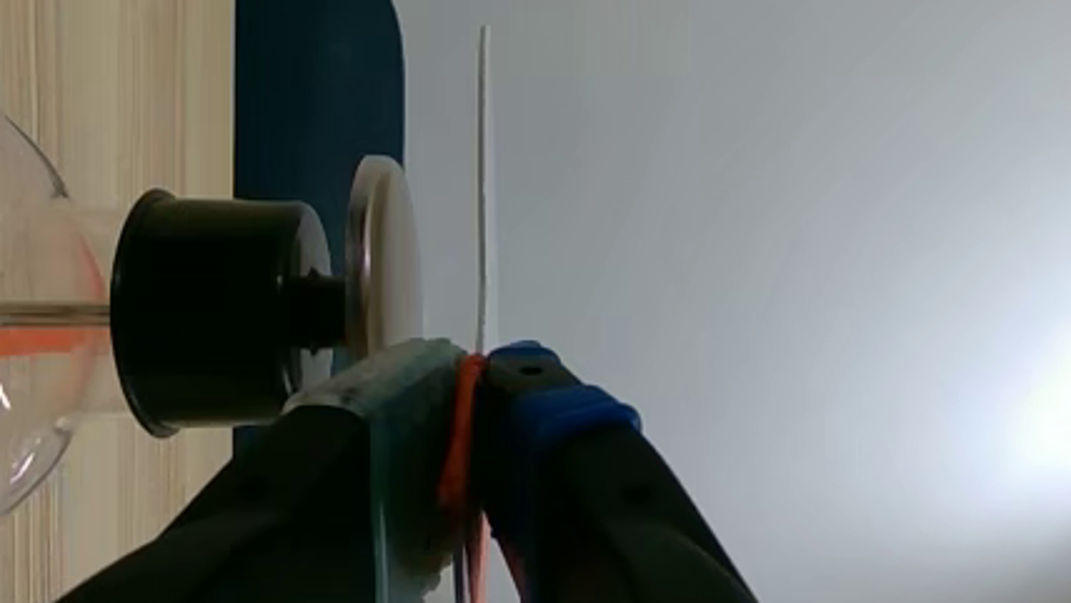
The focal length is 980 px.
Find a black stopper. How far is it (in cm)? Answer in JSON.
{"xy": [226, 293], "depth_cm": 14.4}
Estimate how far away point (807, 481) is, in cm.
196.8
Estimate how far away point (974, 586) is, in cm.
235.1
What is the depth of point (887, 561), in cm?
226.2
